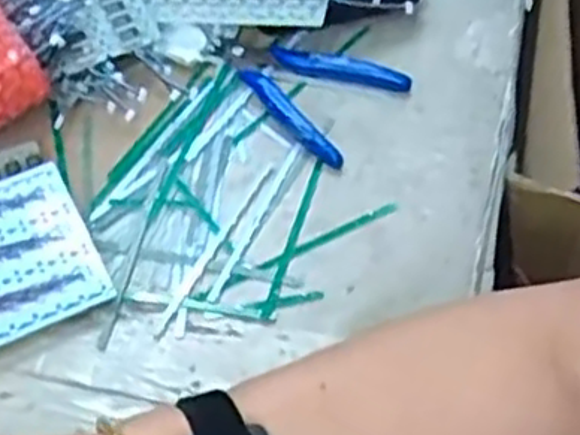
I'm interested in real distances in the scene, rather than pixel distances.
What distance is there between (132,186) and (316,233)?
0.376 feet

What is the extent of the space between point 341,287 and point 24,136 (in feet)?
0.728

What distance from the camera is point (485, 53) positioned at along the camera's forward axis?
57.5 cm

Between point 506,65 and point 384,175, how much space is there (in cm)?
11.4

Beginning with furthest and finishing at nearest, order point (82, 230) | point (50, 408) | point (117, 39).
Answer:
point (117, 39) > point (82, 230) > point (50, 408)

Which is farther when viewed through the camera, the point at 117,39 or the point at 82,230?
the point at 117,39

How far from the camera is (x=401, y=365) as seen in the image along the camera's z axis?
0.373 meters

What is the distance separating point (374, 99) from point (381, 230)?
0.332ft

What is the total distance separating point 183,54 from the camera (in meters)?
0.579

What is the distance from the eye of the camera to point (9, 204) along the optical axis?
508 mm

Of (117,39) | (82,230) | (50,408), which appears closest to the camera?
(50,408)

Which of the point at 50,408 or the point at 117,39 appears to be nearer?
the point at 50,408

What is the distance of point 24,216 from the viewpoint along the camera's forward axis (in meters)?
0.502

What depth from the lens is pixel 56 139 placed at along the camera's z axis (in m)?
0.546

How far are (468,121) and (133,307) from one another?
227mm

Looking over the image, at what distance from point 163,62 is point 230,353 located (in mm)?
210

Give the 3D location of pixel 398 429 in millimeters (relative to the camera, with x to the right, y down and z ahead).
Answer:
(45, 88, 370)

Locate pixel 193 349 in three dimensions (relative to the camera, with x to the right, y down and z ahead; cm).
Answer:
(-5.0, 6.9, 46.2)

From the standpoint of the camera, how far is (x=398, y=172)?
0.524 meters

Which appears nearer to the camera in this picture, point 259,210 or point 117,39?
point 259,210

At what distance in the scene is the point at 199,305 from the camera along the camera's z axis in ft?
1.567

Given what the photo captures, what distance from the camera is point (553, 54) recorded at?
2.238 feet

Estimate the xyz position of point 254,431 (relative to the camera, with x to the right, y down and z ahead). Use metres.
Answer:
(-0.014, 0.086, 0.354)
